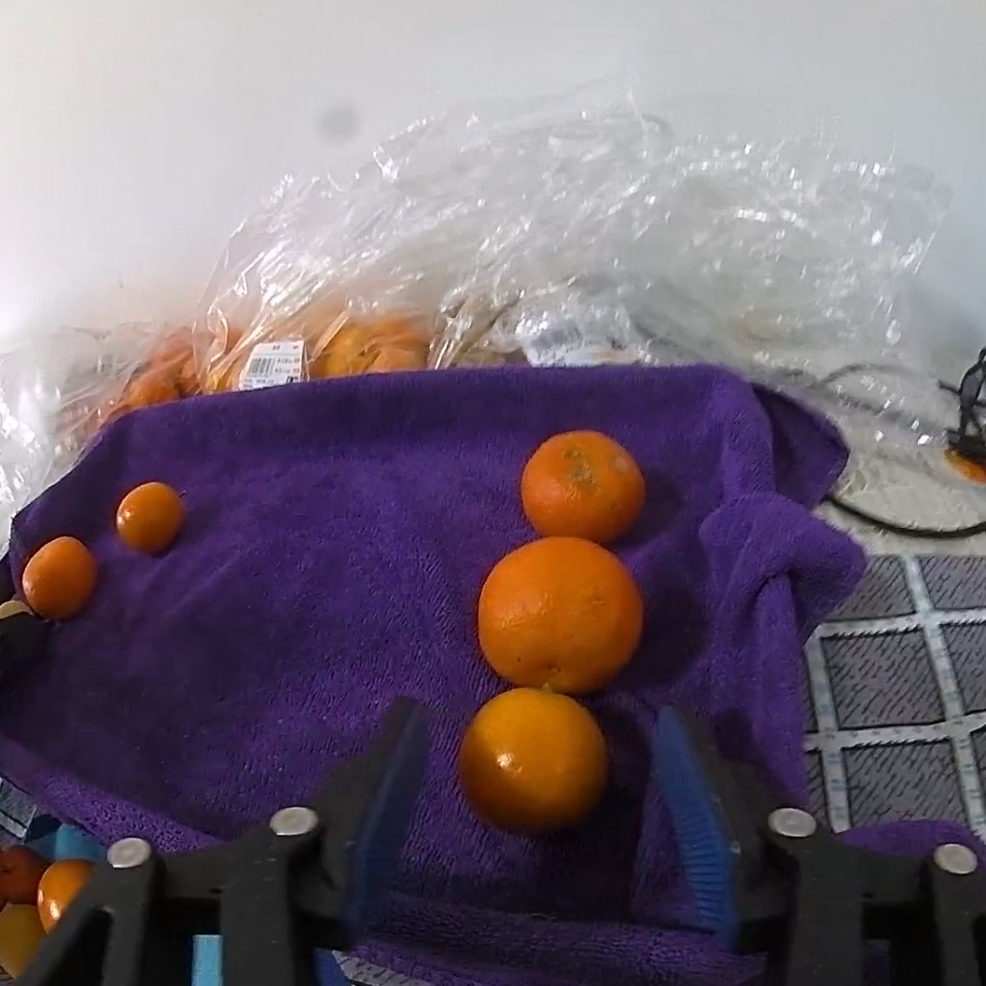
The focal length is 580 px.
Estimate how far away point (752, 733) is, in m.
0.116
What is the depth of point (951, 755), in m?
0.125
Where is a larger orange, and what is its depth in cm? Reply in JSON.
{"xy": [579, 484], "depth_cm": 17.9}
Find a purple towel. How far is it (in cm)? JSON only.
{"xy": [352, 514], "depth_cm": 22.2}
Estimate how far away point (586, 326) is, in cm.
24.9
